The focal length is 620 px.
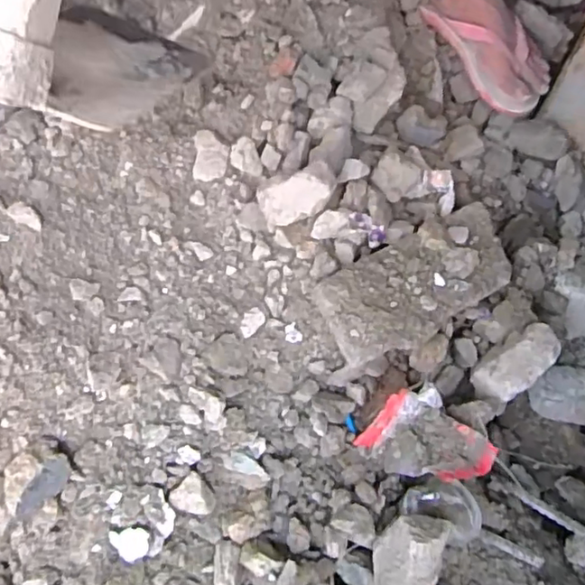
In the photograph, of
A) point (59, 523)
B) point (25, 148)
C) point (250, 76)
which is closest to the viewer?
point (59, 523)

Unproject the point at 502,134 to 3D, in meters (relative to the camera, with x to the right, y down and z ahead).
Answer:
(0.284, -0.213, 0.855)

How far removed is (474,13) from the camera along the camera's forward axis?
2.698ft

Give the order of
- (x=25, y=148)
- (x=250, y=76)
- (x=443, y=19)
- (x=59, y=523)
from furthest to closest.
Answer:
1. (x=443, y=19)
2. (x=250, y=76)
3. (x=25, y=148)
4. (x=59, y=523)

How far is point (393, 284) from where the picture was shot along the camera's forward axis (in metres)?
0.658

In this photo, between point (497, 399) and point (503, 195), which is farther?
point (503, 195)

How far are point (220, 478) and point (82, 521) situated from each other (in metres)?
0.148

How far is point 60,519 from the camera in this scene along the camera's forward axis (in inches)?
24.52

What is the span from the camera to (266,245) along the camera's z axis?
72.5 cm

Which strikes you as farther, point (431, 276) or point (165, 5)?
point (165, 5)

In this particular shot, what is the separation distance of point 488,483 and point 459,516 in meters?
0.094

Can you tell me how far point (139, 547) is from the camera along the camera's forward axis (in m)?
0.612

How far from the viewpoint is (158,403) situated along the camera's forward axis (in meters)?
0.641

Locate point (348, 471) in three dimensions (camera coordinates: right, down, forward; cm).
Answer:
(6.2, 19.6, 66.9)

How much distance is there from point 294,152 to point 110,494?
428 millimetres

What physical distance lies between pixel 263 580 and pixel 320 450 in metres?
0.147

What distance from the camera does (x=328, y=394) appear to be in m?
0.698

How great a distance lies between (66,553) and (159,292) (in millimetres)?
292

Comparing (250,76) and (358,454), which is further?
(250,76)

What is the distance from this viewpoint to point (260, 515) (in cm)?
64.9

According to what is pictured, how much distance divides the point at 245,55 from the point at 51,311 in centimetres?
39.0

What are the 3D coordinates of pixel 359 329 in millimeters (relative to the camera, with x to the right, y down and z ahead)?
(71, 40, 651)

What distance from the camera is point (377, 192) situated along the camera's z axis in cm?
69.2
